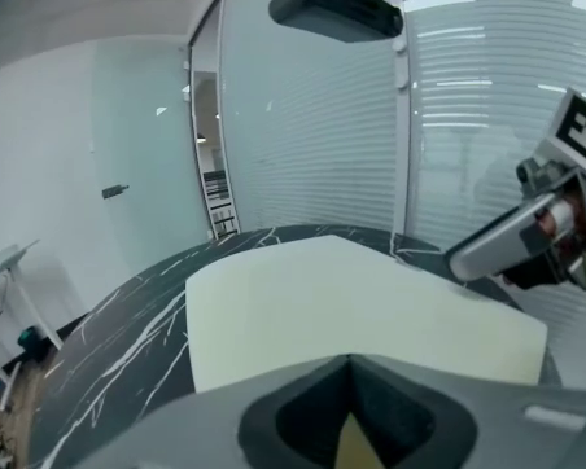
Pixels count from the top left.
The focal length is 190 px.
So how far away from us is the spot at (390, 394) in this picture?
A: 2.3 centimeters
B: 5.1 centimeters
Answer:
B
Estimate the camera's range to the spot at (475, 183).
A: 30.5 centimeters
B: 51.5 centimeters
Answer:
A
Find the real distance, not the image one, between the spot at (410, 175) and the spot at (179, 253).
A: 31.6 centimeters
B: 139.9 centimeters
C: 15.0 centimeters
D: 66.5 centimeters
Answer:
D
please estimate depth for the spot at (209, 224)
A: 312.7 centimeters
B: 211.1 centimeters
C: 142.5 centimeters
Answer:
B
Distance of the spot at (175, 172) from the lens?
A: 116.8 centimeters
B: 178.7 centimeters
Answer:
B
If you measured from the camera, would the spot at (362, 122) or the spot at (179, 253) be closer?
A: the spot at (179, 253)
B: the spot at (362, 122)
Answer:
B
